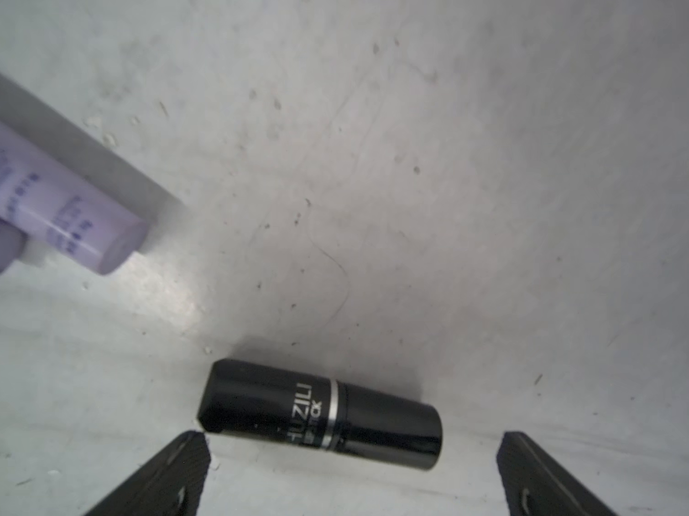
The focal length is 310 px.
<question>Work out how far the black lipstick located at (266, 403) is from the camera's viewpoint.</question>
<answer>~0.088m</answer>
